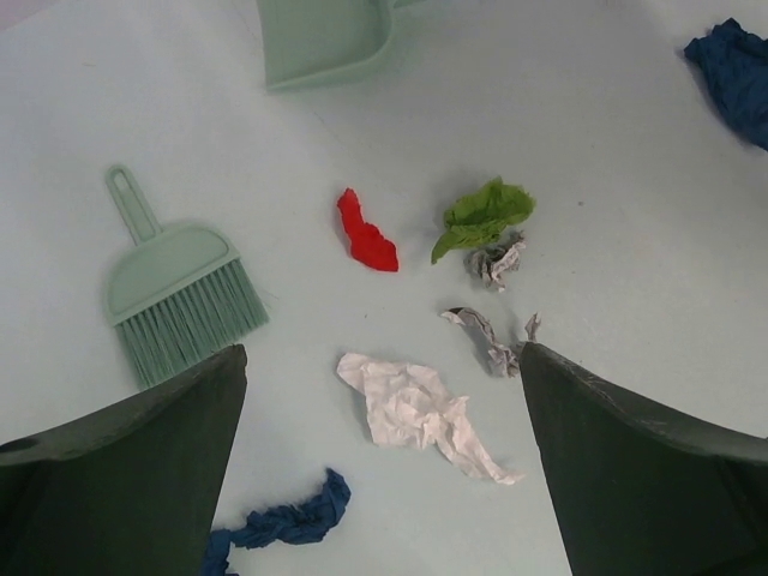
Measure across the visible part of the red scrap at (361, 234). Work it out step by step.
True span ≈ 7.6 cm
Endpoints: (337, 202), (389, 271)
Span in pixels = √((389 − 337)² + (271 − 202)²) = 86 px
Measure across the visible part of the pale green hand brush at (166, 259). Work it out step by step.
True span ≈ 10.7 cm
Endpoints: (106, 290), (218, 233)
Span in pixels = √((218 − 106)² + (290 − 233)²) = 126 px
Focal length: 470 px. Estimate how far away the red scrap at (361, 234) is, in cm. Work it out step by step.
Depth = focal length × true span ÷ span in pixels = 470 × 7.6 ÷ 86 = 41.5 cm
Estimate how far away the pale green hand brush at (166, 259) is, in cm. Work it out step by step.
Depth = focal length × true span ÷ span in pixels = 470 × 10.7 ÷ 126 = 39.9 cm
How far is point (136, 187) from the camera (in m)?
0.418
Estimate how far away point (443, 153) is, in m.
0.428
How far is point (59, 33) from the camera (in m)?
0.442
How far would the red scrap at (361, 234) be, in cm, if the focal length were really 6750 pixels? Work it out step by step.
Depth = focal length × true span ÷ span in pixels = 6750 × 7.6 ÷ 86 = 596.5 cm
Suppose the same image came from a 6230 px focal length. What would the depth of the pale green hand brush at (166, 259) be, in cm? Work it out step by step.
Depth = focal length × true span ÷ span in pixels = 6230 × 10.7 ÷ 126 = 529.1 cm
